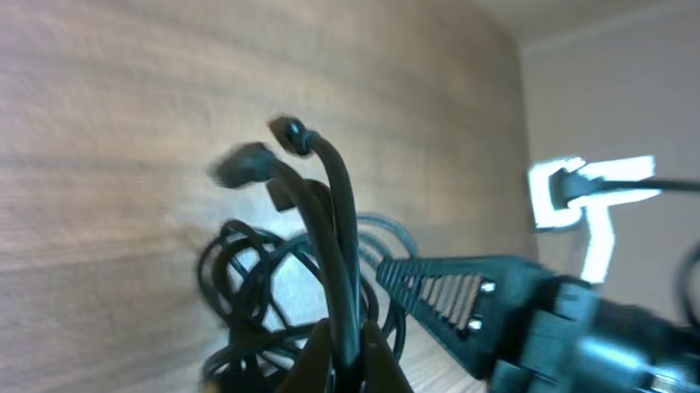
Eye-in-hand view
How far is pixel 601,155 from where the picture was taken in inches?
30.9

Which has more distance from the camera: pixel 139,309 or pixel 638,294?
pixel 638,294

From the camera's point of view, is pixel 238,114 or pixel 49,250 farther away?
pixel 238,114

